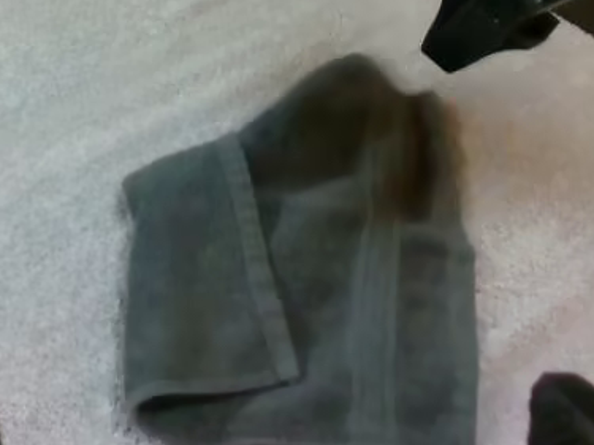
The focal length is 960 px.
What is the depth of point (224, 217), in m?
0.497
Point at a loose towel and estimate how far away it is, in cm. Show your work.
Location: (328, 293)
Edge pixels: (129, 252), (472, 252)
Span in pixels = 472 − 129 = 343 px
Physical span ≈ 18.1 cm
Distance from the camera = focal length × physical span ÷ span in pixels = 960 × 18.1 ÷ 343 = 50.7 cm
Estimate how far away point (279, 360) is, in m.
0.446
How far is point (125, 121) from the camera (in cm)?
53.5
